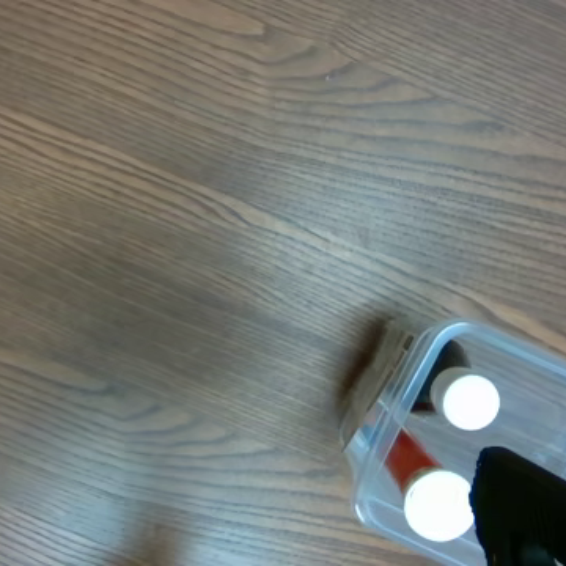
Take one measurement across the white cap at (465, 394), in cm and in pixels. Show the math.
Actual size ≈ 2.8 cm
Opposite edges: (451, 422), (477, 375)
Size in pixels = √((477 − 451)² + (422 − 375)²) = 54 px
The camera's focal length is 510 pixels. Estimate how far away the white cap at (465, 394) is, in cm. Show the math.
Depth = focal length × actual size ÷ size in pixels = 510 × 2.8 ÷ 54 = 26.4 cm
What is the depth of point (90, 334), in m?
0.376
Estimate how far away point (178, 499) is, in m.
0.387
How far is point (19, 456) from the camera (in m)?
0.384
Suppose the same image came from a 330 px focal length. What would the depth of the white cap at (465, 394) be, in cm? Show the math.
Depth = focal length × actual size ÷ size in pixels = 330 × 2.8 ÷ 54 = 17.1 cm
